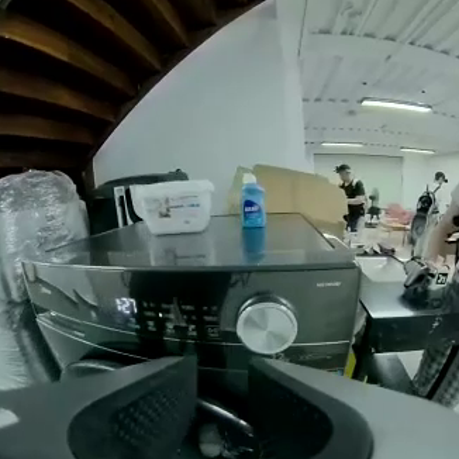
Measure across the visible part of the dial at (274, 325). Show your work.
Physical size ≈ 6.3 cm
Edge pixels: (235, 325), (297, 325)
Size in the image = 297 - 235 = 62 px
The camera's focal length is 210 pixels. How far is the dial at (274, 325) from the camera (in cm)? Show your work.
Depth = focal length · physical size / size in the image = 210 · 6.3 / 62 = 21.3 cm
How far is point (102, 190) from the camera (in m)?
1.186
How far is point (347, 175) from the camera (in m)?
2.783
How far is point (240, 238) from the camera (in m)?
0.355
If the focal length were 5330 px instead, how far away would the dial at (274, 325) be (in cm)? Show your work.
Depth = focal length · physical size / size in the image = 5330 · 6.3 / 62 = 541.6 cm
